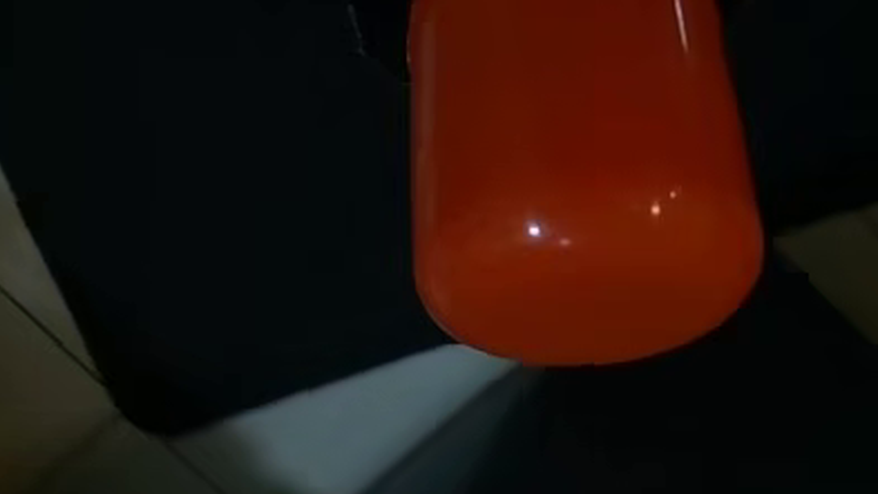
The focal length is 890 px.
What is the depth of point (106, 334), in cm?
76.8
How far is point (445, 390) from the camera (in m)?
0.78
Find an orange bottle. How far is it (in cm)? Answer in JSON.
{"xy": [588, 220], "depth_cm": 6.1}
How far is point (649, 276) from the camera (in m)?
0.06
